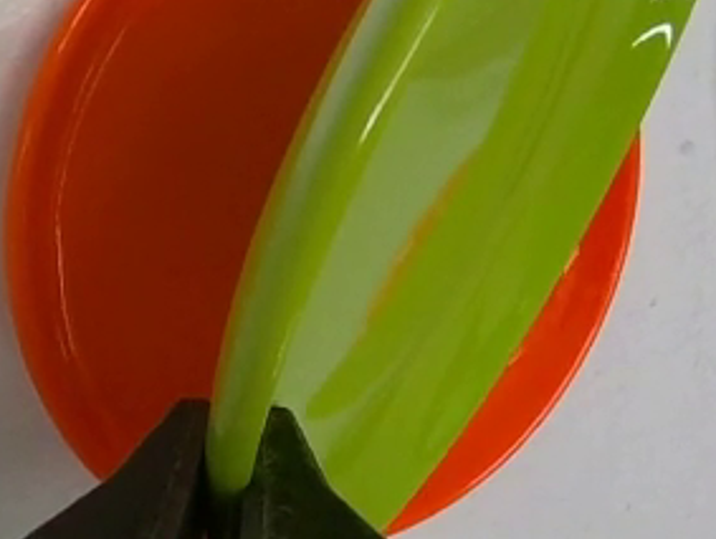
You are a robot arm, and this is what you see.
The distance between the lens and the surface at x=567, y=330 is 10.0 inches.
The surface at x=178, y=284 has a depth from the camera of 7.9 inches.
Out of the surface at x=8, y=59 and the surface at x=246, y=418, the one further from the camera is the surface at x=8, y=59.
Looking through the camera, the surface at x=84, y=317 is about 7.4 inches away.
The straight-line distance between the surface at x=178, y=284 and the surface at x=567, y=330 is 4.1 inches.
